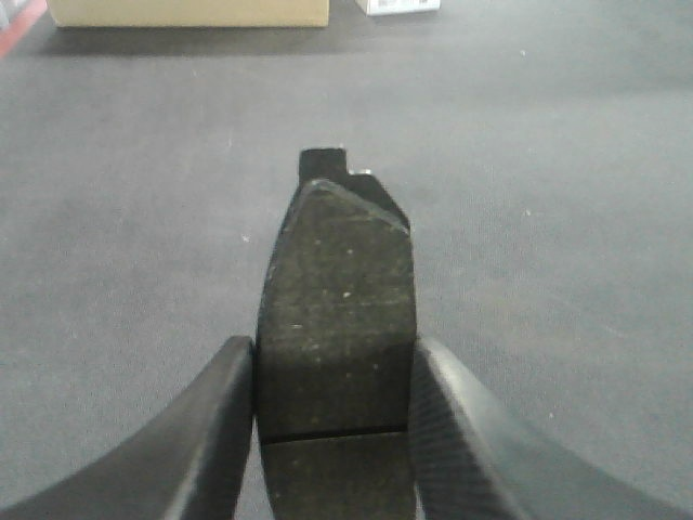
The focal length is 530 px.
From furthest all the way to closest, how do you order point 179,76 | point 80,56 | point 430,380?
point 80,56
point 179,76
point 430,380

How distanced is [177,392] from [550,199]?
0.396 meters

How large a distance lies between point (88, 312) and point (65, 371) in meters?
0.054

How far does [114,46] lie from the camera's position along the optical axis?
0.836 meters

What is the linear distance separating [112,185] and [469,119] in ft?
1.386

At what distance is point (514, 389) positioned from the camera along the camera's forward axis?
1.225ft

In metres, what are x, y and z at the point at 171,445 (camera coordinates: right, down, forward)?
(-0.024, 0.031, 0.080)

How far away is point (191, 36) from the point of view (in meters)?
0.869

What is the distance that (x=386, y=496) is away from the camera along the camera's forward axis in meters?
0.133

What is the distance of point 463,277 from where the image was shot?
17.91 inches

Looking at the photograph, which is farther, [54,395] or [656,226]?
[656,226]

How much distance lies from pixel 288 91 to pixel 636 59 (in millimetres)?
530

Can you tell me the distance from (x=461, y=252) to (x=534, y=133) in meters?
0.245

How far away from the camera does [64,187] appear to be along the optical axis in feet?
1.801

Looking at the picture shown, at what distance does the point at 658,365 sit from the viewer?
0.390 metres

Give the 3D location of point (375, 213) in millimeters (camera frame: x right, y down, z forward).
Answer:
(10, -5, 124)

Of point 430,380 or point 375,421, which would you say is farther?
point 375,421

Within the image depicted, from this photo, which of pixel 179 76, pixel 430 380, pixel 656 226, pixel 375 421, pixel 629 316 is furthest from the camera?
pixel 179 76

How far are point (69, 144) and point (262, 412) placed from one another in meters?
0.583

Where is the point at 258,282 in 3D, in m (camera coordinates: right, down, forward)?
(-0.063, 0.039, 0.449)

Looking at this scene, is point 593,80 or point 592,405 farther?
point 593,80

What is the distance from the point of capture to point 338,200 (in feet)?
0.403

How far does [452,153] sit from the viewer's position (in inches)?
23.81
